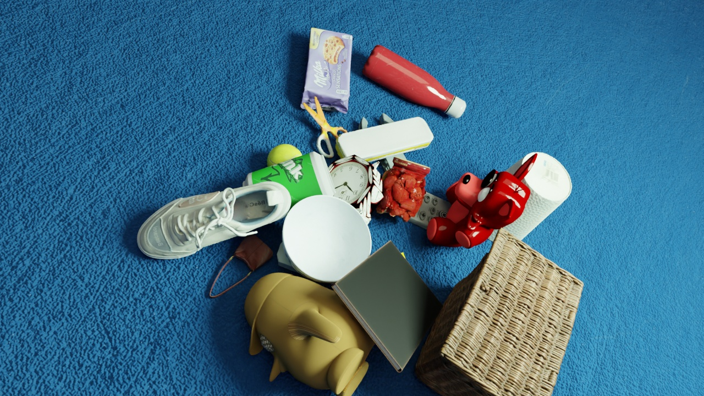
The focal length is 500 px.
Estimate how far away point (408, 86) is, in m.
1.07
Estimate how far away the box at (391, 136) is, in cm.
99.3
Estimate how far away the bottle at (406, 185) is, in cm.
92.4
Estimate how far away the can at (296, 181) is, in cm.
84.5
